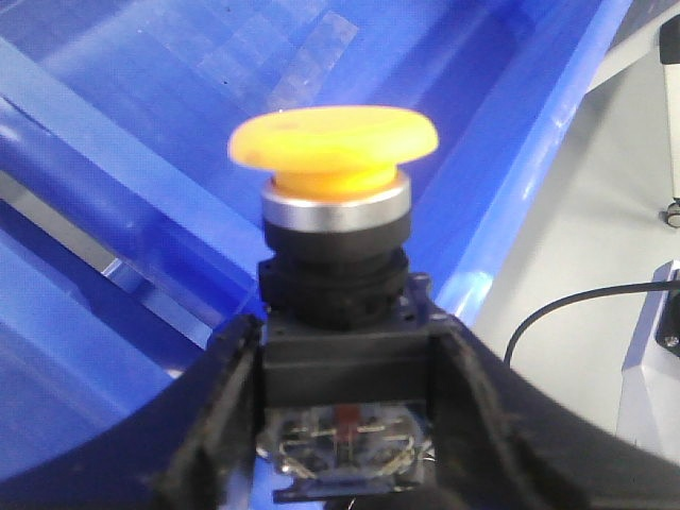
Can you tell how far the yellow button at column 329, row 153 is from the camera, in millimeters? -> Estimated at 89 mm.
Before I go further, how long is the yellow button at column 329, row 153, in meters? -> My estimate is 0.037 m.
